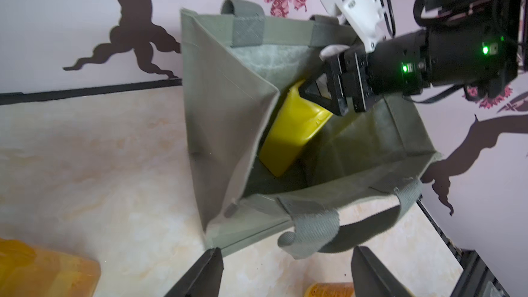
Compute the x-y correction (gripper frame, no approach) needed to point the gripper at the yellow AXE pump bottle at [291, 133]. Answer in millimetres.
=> right by 11 mm; down by 51 mm
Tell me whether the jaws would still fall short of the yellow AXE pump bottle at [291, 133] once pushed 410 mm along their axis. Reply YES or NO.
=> NO
